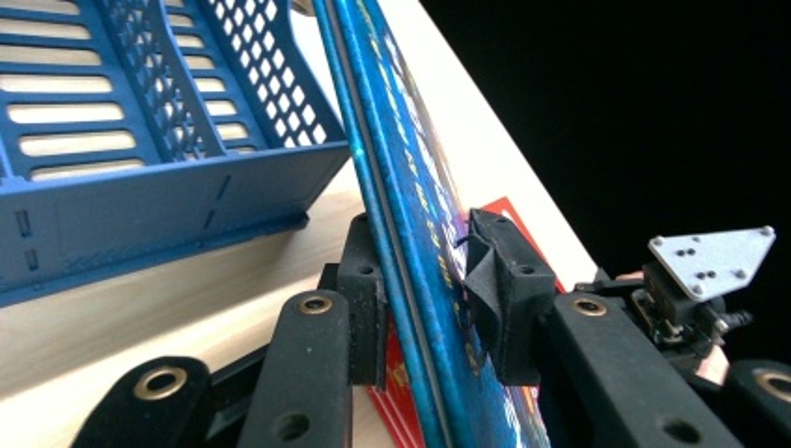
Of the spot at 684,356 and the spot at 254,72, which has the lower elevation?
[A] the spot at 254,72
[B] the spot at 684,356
[A]

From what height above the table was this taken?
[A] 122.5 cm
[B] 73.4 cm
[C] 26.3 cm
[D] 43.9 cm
[C]

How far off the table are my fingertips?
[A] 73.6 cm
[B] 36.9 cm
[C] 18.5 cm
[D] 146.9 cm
[C]

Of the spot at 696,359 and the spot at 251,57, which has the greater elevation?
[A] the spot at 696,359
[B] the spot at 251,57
[A]

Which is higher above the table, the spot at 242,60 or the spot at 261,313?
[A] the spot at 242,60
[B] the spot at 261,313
[A]

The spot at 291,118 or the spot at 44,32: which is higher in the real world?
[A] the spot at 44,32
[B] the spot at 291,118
[B]

